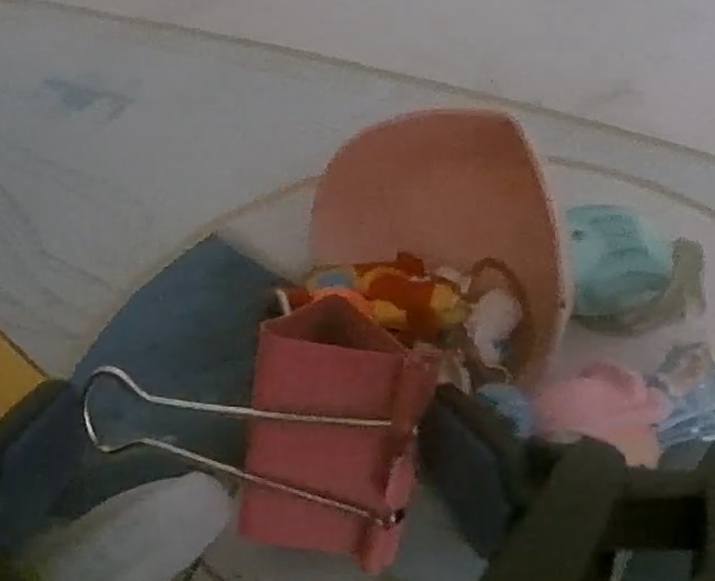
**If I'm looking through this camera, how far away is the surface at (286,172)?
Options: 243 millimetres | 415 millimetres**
243 millimetres

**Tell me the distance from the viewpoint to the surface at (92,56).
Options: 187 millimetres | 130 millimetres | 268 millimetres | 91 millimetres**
268 millimetres

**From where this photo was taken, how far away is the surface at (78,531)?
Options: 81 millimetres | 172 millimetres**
172 millimetres

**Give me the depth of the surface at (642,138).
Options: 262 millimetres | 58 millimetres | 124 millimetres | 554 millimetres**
262 millimetres

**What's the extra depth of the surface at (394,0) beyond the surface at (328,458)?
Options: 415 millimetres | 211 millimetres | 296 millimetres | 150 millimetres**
150 millimetres

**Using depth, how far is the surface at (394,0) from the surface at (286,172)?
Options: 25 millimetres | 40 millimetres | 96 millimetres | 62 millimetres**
96 millimetres

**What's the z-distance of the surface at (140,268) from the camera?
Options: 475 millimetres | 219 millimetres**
219 millimetres

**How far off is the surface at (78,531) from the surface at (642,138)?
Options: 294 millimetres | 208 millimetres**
208 millimetres

